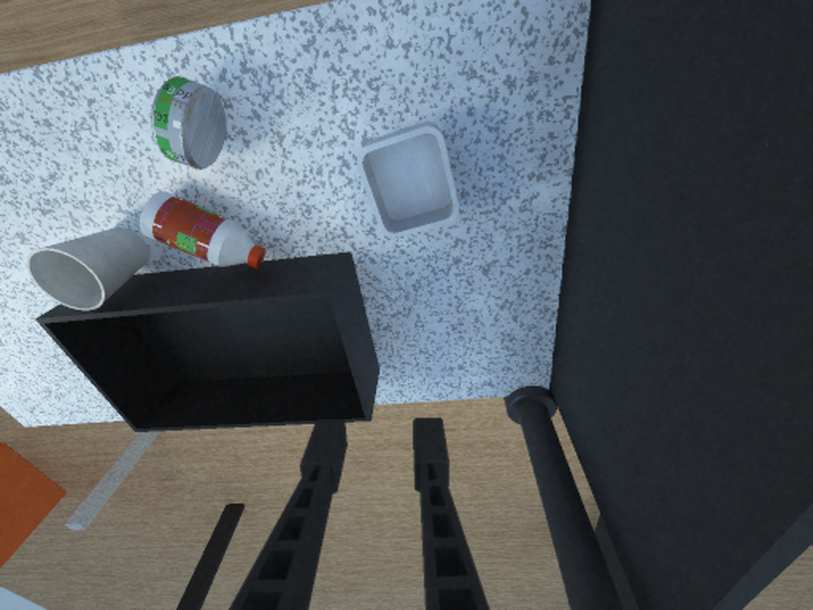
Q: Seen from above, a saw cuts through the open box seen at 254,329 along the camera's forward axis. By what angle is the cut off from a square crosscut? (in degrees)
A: 8
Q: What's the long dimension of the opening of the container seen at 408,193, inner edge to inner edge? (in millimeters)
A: 95
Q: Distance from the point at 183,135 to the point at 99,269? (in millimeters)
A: 213
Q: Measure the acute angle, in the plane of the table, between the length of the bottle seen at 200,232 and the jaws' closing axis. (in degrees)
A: 27
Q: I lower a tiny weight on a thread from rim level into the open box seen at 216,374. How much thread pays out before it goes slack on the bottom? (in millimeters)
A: 104
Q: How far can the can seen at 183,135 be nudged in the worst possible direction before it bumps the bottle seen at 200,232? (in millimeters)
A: 57
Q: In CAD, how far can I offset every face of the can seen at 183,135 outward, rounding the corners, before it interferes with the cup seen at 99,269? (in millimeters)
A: 163
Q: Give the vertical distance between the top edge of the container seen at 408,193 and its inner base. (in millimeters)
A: 47
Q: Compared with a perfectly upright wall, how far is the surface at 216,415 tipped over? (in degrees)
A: 0
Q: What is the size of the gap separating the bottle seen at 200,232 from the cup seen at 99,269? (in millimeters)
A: 49
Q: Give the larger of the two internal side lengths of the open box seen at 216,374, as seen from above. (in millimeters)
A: 388
